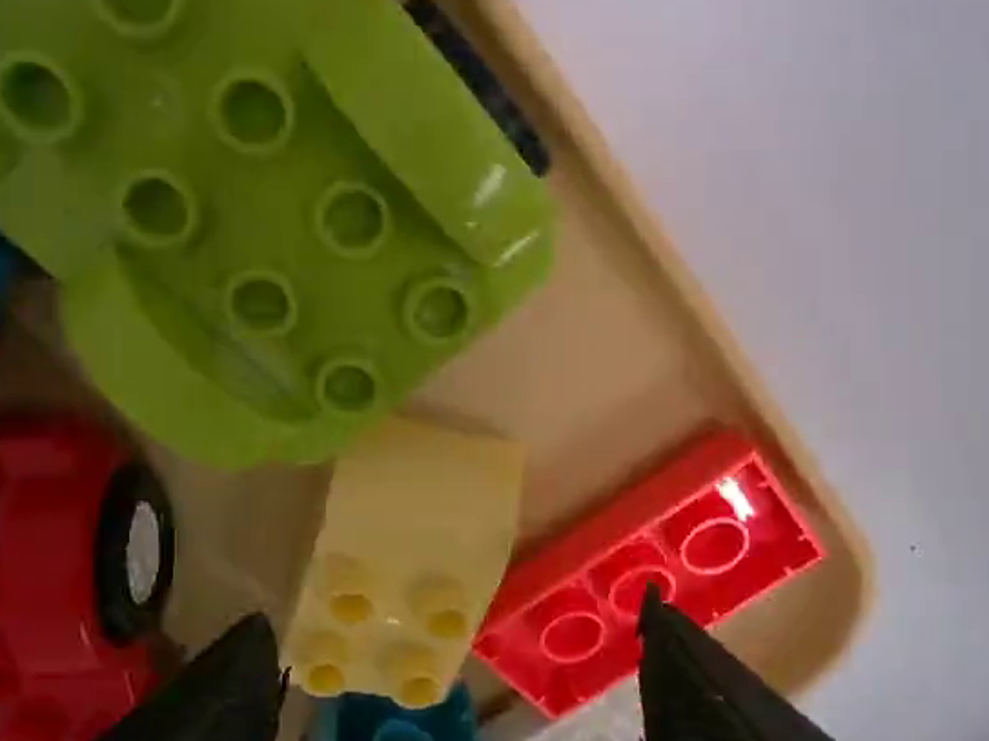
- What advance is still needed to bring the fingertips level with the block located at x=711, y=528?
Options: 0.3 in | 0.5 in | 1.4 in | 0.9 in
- 1.4 in
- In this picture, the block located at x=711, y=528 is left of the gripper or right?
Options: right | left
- right
